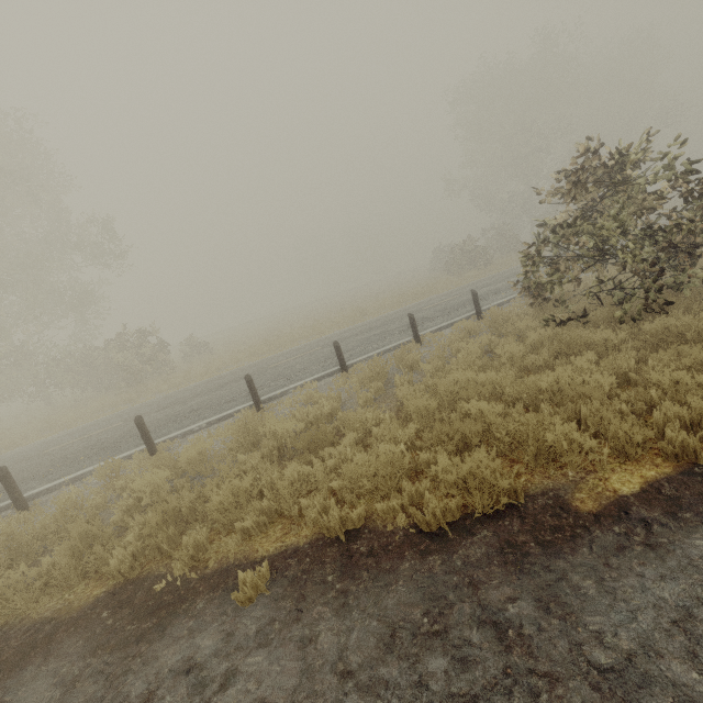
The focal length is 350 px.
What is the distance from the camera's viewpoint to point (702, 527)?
119 inches

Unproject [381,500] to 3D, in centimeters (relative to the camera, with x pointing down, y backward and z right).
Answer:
(191, -452, 39)

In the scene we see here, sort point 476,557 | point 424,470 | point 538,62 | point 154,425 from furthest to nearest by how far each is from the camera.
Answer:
1. point 538,62
2. point 154,425
3. point 424,470
4. point 476,557

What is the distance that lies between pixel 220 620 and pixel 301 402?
558 cm

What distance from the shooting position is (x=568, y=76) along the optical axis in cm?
3078

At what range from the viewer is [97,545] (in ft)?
15.8

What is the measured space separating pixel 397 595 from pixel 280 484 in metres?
1.97

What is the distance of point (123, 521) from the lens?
5688 millimetres

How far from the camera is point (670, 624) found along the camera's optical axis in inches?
97.4

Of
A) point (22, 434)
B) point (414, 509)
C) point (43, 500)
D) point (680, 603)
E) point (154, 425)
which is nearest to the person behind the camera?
point (680, 603)

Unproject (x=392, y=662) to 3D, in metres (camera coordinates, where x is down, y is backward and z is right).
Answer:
(2.45, -2.77, 0.32)

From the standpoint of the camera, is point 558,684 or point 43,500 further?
point 43,500

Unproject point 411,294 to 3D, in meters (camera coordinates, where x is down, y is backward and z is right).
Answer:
(-3.70, -22.97, 3.91)

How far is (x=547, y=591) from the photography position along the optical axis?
2.91 meters

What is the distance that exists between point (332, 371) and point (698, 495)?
27.1 feet

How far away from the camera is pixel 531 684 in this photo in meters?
2.39

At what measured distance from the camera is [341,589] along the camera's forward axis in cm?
352

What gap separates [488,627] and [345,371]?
7423 millimetres

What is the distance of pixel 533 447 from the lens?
419 cm

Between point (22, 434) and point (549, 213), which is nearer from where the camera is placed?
point (22, 434)

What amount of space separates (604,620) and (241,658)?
3023mm

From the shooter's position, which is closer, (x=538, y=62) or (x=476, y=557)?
(x=476, y=557)
